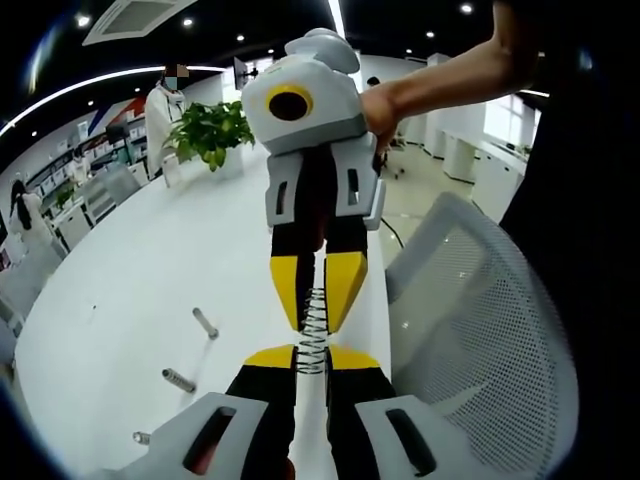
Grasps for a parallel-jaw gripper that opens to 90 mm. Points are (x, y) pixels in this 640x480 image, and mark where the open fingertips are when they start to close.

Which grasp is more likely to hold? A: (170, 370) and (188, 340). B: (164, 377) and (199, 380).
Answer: B

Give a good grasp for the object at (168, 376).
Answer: [[174, 396], [187, 366]]

